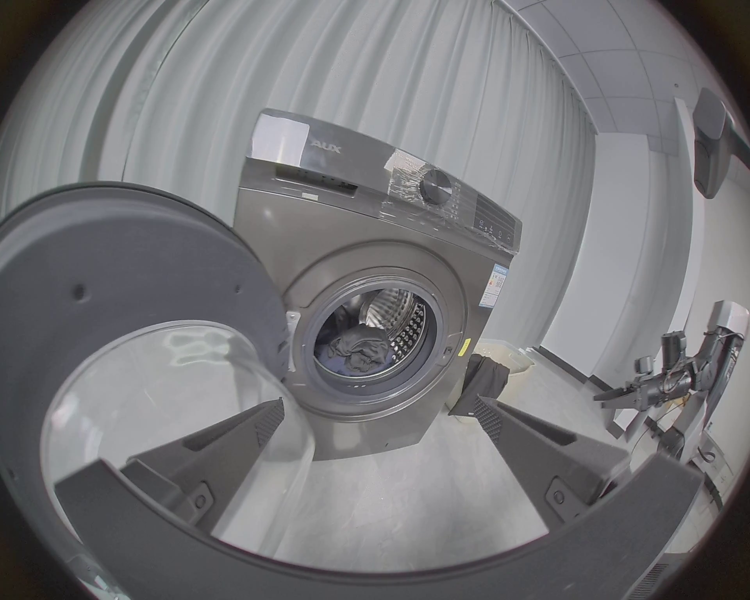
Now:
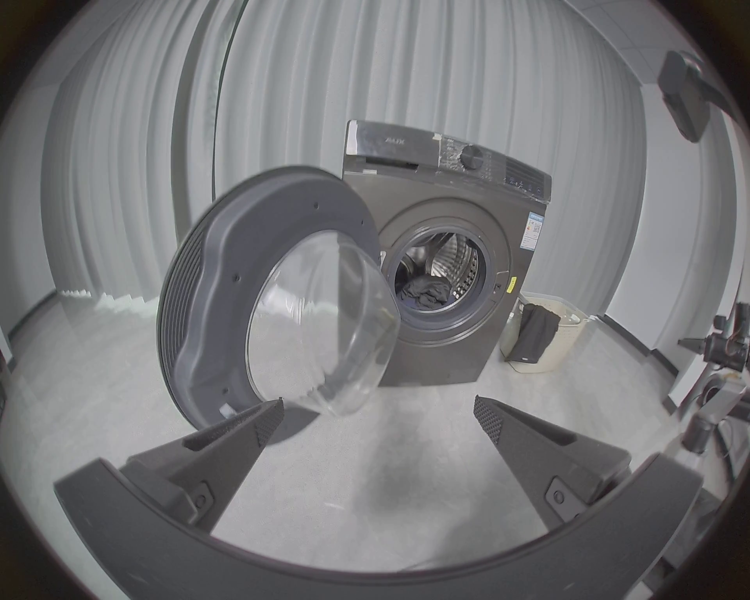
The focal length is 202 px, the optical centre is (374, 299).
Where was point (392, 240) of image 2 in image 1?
[311, 296]
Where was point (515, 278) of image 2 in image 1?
[468, 340]
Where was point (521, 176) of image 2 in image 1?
[492, 219]
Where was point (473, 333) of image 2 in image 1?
[415, 402]
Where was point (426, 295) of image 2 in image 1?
[359, 354]
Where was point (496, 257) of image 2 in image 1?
[450, 317]
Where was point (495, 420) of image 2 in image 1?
on the gripper
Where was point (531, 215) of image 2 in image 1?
[496, 267]
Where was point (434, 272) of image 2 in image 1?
[369, 321]
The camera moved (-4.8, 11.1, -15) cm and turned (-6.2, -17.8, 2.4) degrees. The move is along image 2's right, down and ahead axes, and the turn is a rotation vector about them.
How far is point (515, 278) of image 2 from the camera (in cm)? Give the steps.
Same point in image 1: (468, 340)
Lens distortion: too large to triangulate
Depth ≈ 56.9 cm
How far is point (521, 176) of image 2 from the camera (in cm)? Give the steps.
Same point in image 1: (492, 219)
Lens distortion: too large to triangulate
Depth ≈ 42.0 cm
